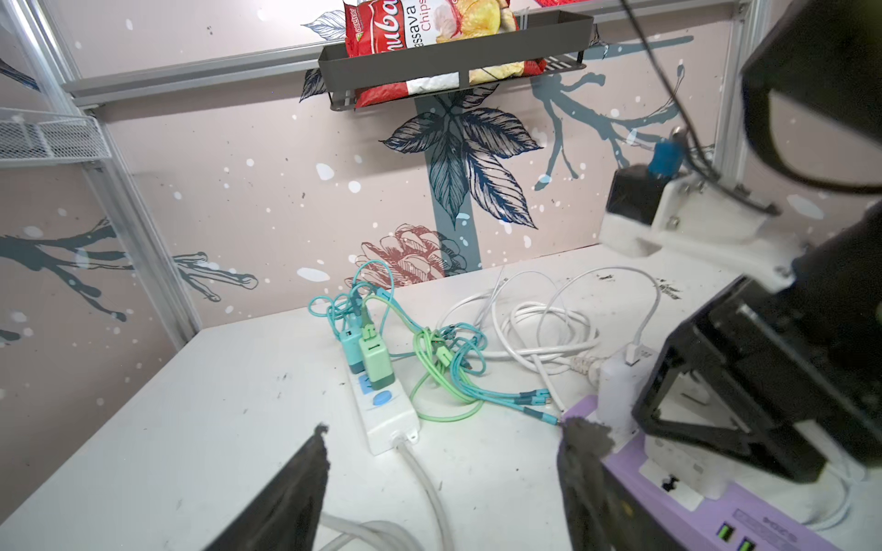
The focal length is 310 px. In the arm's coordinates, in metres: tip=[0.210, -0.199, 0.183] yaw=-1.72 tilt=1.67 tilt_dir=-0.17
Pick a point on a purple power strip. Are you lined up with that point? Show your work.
Purple power strip: at (758, 521)
Spot straight below the gripper: below the image
Offset right in the image ≈ 0.184 m
Offset up in the image ≈ 0.055 m
Image right, in the arm's axes = (cos(yaw), sin(yaw)) = (cos(-1.72), sin(-1.72)) = (-0.149, -0.989)
Image up, in the arm's axes = (-sin(yaw), cos(yaw)) = (0.989, -0.149)
Move = offset right × image right + offset up × image up = 0.184 × (-0.149, -0.989) + 0.055 × (0.989, -0.149) = (0.027, -0.190) m
Goal = tip + move = (0.210, -0.199) + (0.027, -0.190) = (0.237, -0.389) m
Length of the move = √(0.027² + (-0.190)²) = 0.192 m
Lined up (within 0.02 m)? 0.192 ≥ 0.02, so no
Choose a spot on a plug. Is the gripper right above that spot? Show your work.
Plug: at (375, 352)
Spot straight below the gripper: below the image
Offset right in the image ≈ -0.078 m
Offset up in the image ≈ 0.210 m
Image right, in the arm's axes = (cos(yaw), sin(yaw)) = (cos(-1.72), sin(-1.72)) = (-0.149, -0.989)
Image up, in the arm's axes = (-sin(yaw), cos(yaw)) = (0.989, -0.149)
Move = offset right × image right + offset up × image up = -0.078 × (-0.149, -0.989) + 0.210 × (0.989, -0.149) = (0.219, 0.046) m
Goal = tip + move = (0.210, -0.199) + (0.219, 0.046) = (0.429, -0.153) m
Length of the move = √(0.219² + 0.046²) = 0.224 m
Lined up (within 0.02 m)? 0.224 ≥ 0.02, so no
